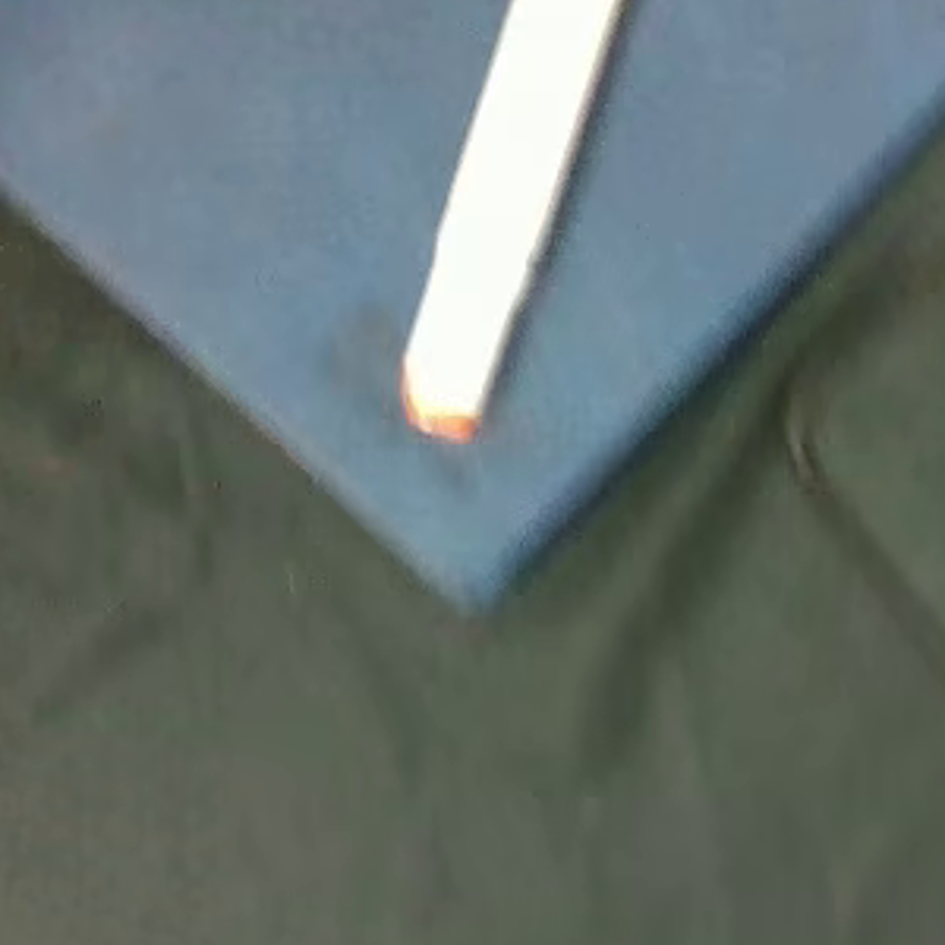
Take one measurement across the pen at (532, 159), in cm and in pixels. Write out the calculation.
Real size ≈ 2.1 cm
Edge pixels: (467, 138), (572, 172)
Apparent size = √((572 − 467)² + (172 − 138)²) = 110 px
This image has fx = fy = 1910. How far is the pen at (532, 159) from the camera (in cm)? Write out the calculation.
Distance = focal length × real size / apparent size = 1910 × 2.1 / 110 = 36.5 cm
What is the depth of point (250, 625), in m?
0.403
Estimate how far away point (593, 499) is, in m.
0.391
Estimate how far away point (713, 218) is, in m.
0.373
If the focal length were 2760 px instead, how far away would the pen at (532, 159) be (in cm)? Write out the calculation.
Distance = focal length × real size / apparent size = 2760 × 2.1 / 110 = 52.7 cm
